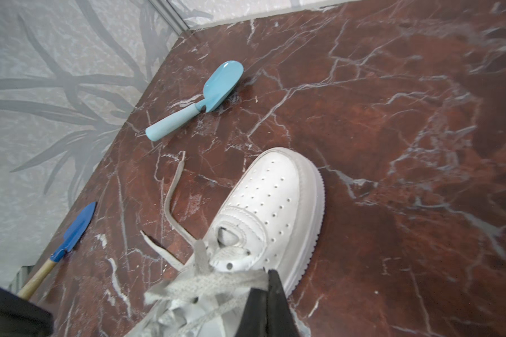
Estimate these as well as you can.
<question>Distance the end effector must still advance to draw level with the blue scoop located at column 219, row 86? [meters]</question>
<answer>0.278 meters</answer>
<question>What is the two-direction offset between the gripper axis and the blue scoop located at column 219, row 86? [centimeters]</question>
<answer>7.0 centimeters left / 6.0 centimeters up</answer>
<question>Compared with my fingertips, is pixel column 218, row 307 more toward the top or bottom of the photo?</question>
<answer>bottom</answer>
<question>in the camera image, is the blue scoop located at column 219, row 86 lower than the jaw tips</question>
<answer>no</answer>
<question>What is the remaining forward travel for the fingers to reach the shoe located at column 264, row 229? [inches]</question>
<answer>1.4 inches</answer>
